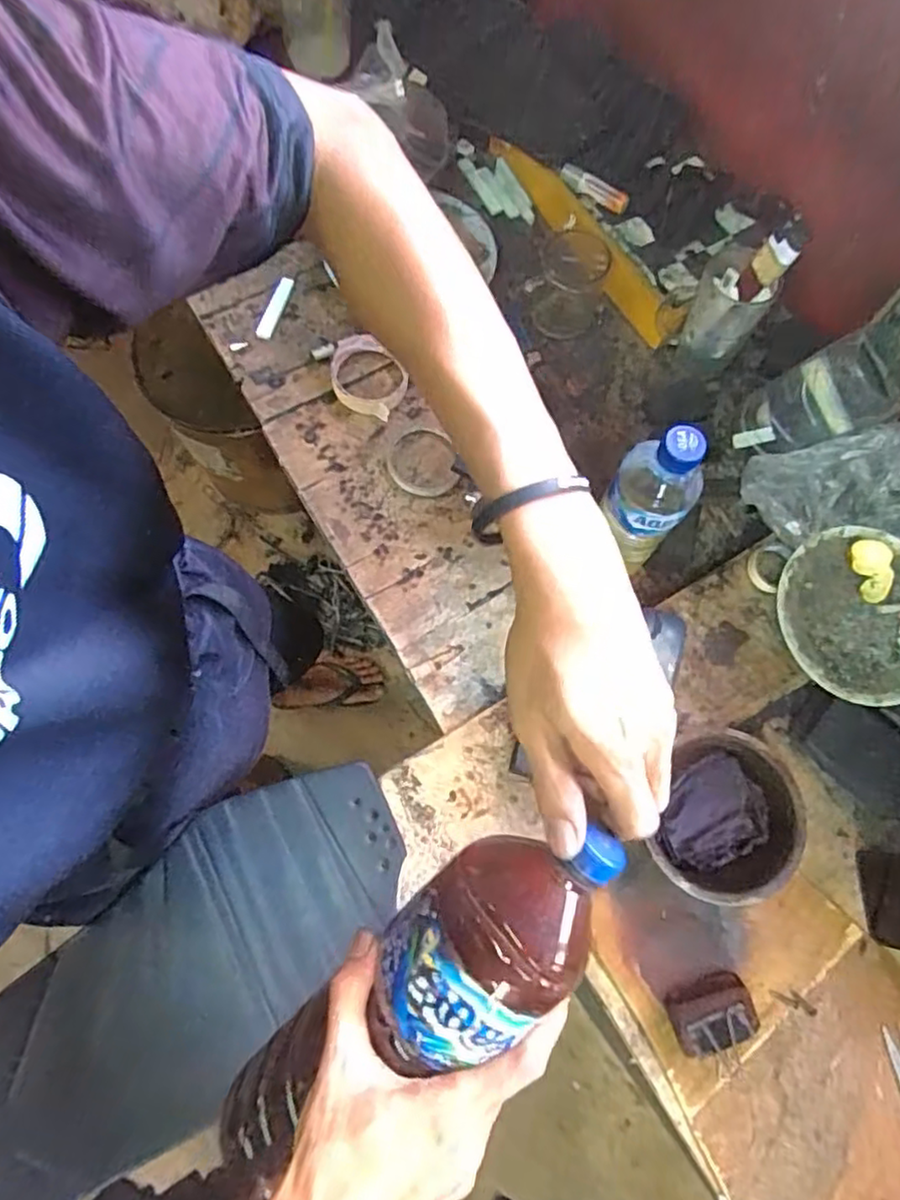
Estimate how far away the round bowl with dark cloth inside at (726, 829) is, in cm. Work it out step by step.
Endpoints: (728, 729), (728, 907)
True size ~ 15.8 cm
Size in pixels = 907 - 729 = 178 px
Focal length ~ 660 px
Depth = focal length * true size / size in pixels = 660 * 15.8 / 178 = 58.6 cm
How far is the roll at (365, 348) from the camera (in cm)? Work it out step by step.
Endpoints: (370, 334), (370, 418)
True size ~ 9.2 cm
Size in pixels = 418 - 334 = 84 px
Depth = focal length * true size / size in pixels = 660 * 9.2 / 84 = 72.3 cm
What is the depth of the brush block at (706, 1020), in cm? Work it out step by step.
Endpoints: (672, 1030), (751, 998)
True size ~ 7.1 cm
Size in pixels = sqrt((751 - 672)**2 + (1030 - 998)**2) = 85 px
Depth = focal length * true size / size in pixels = 660 * 7.1 / 85 = 55.1 cm
